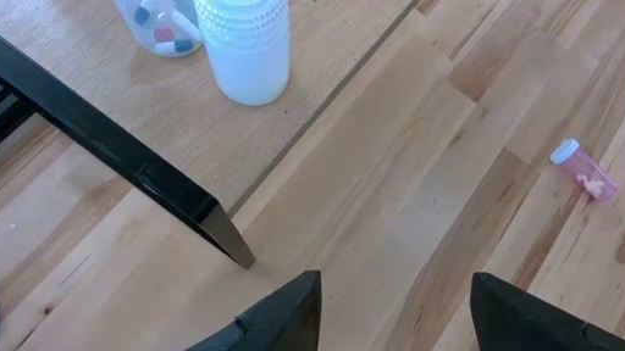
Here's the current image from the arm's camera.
Operator: Is the pink bottle at column 575, row 163 rightward of where the gripper currently is?
Robot: yep
Operator: how much further forward from the gripper tips to the white bottle at column 244, row 24
Measure in millimetres. No need to be exact. Reply in plain English.
Robot: In the pointing direction, the distance still to close between the jaws and the white bottle at column 244, row 24 is 50mm.
Operator: sideways offset the white bottle at column 244, row 24 vs gripper
Measure in millimetres. No need to be exact. Reply in plain English.
Robot: To be in line with the white bottle at column 244, row 24, the fingertips should slide 52mm left.
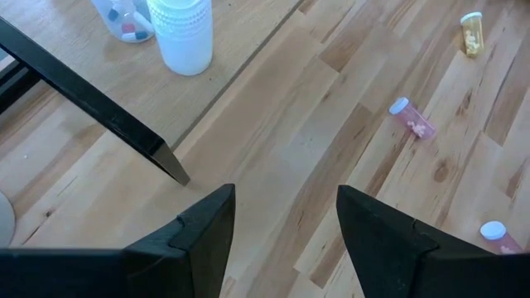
Operator: Is the pink bottle at column 402, row 108 rightward of where the gripper currently is?
Robot: yep
Operator: how much further forward from the gripper tips to the pink bottle at column 402, row 108
Measure in millimetres. No need to be exact. Reply in plain English.
Robot: In the pointing direction, the distance still to close between the jaws and the pink bottle at column 402, row 108 is 271mm.
Operator: sideways offset the white bottle at column 180, row 16 vs gripper
Measure in millimetres. No need to be exact. Reply in plain English.
Robot: To be in line with the white bottle at column 180, row 16, the fingertips should slide 52mm left.
